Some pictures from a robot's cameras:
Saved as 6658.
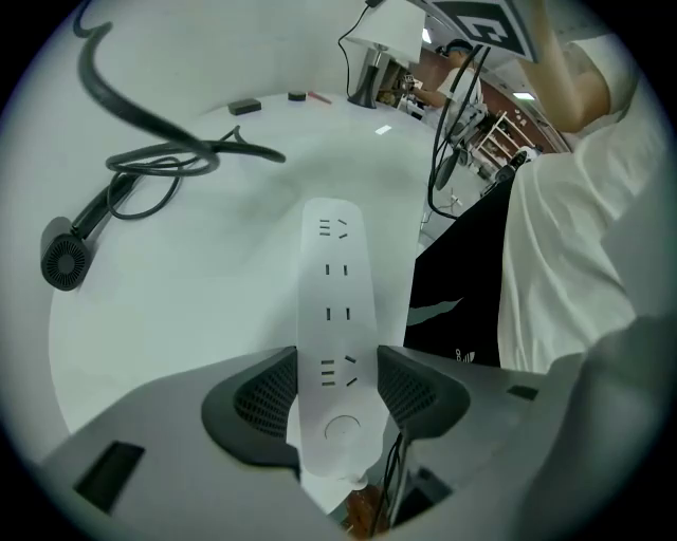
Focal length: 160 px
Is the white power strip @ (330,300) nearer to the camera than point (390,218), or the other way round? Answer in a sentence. Out of point (390,218) and the white power strip @ (330,300), closest to the camera is the white power strip @ (330,300).
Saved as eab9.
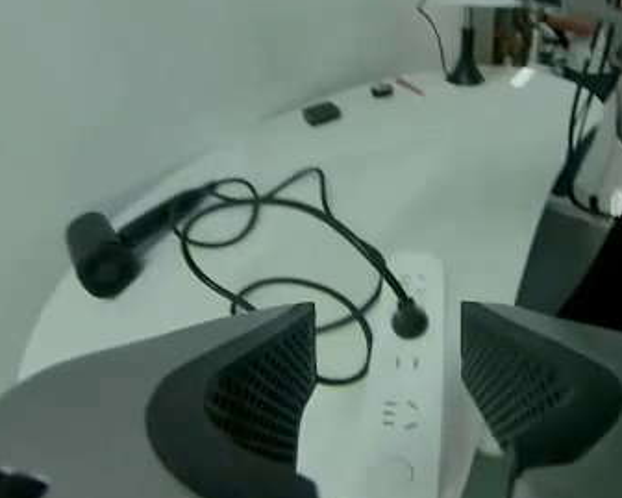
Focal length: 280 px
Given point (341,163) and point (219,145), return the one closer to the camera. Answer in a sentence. In this photo, of point (341,163) and point (219,145), the one closer to the camera is point (341,163).
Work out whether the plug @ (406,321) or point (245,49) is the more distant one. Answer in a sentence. Of the pair the plug @ (406,321) and point (245,49), the one farther out is point (245,49).
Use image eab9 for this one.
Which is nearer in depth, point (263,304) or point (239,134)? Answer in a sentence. Of point (239,134) and point (263,304), the one nearer the lens is point (263,304).
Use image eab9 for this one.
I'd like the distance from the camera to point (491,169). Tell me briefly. Point (491,169) appears at a camera distance of 31.2 cm.
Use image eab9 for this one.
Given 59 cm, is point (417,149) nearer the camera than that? yes
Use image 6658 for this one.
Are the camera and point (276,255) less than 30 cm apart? yes
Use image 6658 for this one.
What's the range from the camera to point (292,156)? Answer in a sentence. Relative to the camera, point (292,156) sits at a depth of 18.9 cm.
